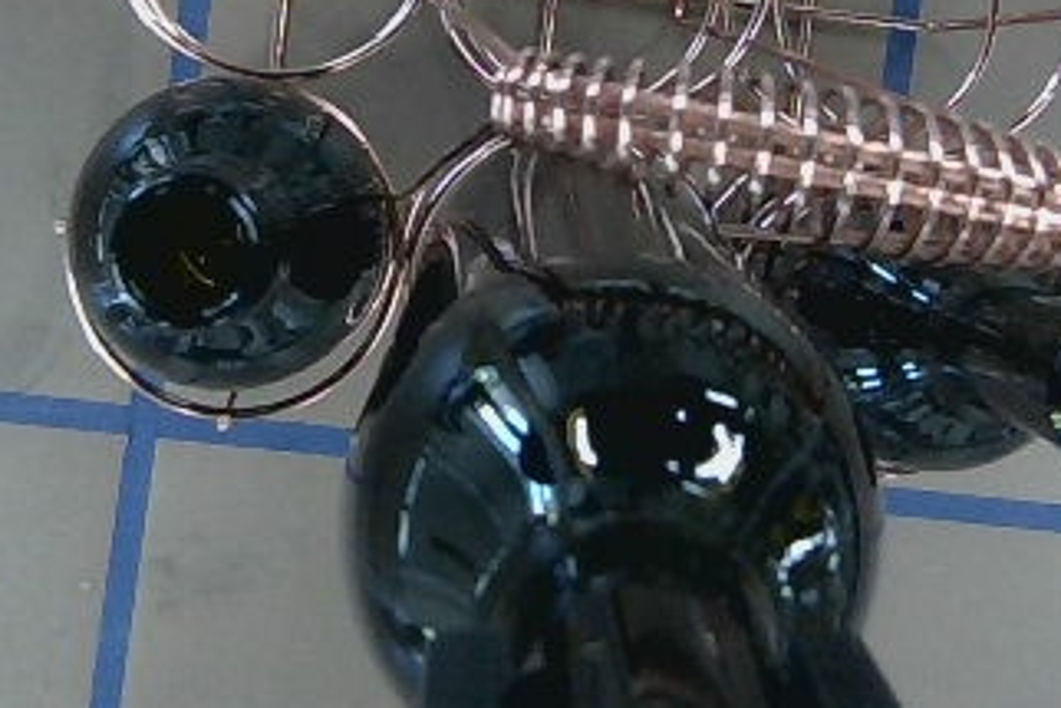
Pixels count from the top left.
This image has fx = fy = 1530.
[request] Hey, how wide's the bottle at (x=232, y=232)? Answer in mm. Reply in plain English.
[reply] The real-world width of the bottle at (x=232, y=232) is close to 74 mm.
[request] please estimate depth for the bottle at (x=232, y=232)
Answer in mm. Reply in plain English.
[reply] Measured from the camera, the bottle at (x=232, y=232) is 252 mm away.
